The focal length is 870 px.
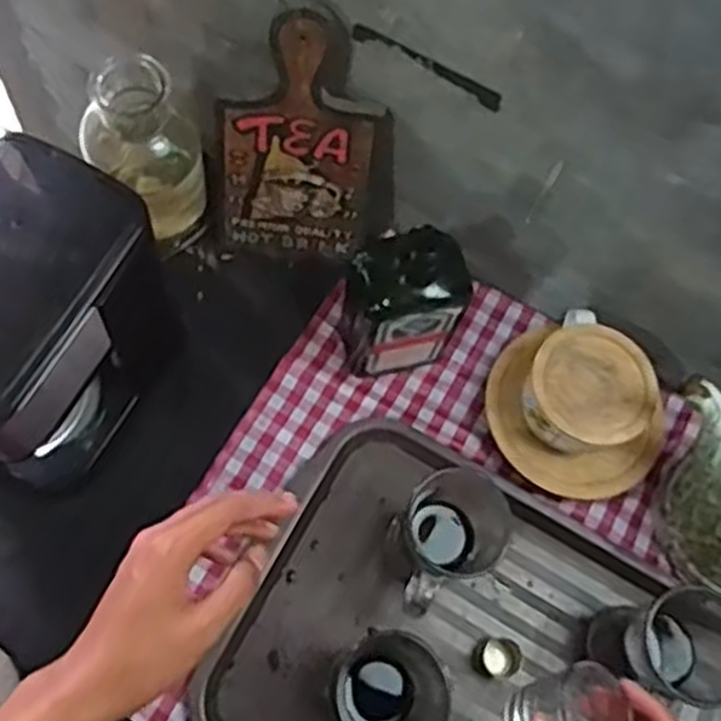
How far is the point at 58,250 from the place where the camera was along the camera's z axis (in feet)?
1.847

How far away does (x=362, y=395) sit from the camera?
0.820 m

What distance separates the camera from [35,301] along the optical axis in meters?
0.554

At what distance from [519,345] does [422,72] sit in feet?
0.933

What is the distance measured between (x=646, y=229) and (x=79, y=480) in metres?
0.513

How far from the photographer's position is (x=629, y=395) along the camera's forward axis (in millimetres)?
725

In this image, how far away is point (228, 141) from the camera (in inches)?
28.62

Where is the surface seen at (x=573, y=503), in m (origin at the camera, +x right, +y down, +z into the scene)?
(0.184, 0.121, 0.790)

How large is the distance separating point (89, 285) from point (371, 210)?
333mm

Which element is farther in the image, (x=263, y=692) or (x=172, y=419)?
(x=172, y=419)

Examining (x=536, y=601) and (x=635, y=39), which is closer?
(x=635, y=39)

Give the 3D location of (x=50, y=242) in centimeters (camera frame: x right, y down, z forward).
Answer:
(-20.6, -7.8, 56.4)

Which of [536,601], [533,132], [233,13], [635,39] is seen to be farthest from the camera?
[536,601]

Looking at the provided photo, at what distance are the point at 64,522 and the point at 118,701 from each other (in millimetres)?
326

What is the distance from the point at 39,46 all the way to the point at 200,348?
0.414 m

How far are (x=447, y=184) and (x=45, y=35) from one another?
48.4 cm

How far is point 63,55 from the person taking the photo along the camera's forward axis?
2.988 feet

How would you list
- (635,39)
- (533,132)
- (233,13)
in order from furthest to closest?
(233,13), (533,132), (635,39)

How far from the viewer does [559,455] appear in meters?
0.782

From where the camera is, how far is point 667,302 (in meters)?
0.750

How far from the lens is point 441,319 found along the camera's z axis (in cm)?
70.9

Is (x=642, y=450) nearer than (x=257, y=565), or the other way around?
(x=257, y=565)

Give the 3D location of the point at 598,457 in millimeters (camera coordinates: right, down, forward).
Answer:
(203, 80, 779)
